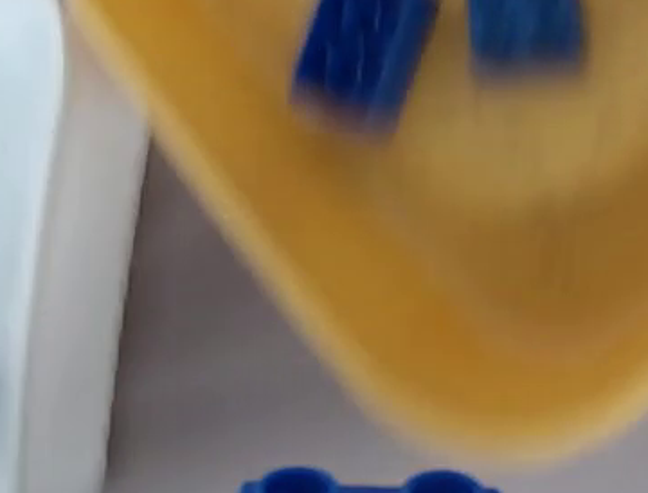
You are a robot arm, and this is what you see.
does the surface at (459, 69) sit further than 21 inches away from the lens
no
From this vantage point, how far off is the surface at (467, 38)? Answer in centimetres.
It's 23 centimetres away.
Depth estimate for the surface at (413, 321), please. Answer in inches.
About 8 inches from the camera.
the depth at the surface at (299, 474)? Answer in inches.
Its depth is about 3 inches.
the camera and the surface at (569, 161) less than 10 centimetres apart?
no
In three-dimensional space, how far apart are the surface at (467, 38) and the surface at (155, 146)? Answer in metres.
Approximately 0.13 metres.
